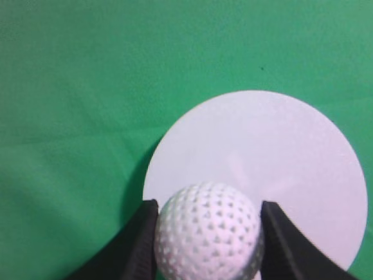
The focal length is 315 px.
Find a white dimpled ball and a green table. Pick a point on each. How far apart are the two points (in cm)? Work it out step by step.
White dimpled ball: pixel (209, 240), depth ≈ 9.6 cm
Green table: pixel (77, 96), depth ≈ 21.1 cm
Offset in the image plane ≈ 10.5 cm
Depth offset = 21.1 - 9.6 = 11.5 cm
Straight-line distance = √(offset in the image plane² + depth offset²) = √(10.5² + 11.5²) = 15.6 cm
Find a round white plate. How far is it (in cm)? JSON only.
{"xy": [283, 155], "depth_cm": 18.0}
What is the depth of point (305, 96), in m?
0.186
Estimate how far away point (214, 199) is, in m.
0.104
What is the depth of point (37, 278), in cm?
20.3
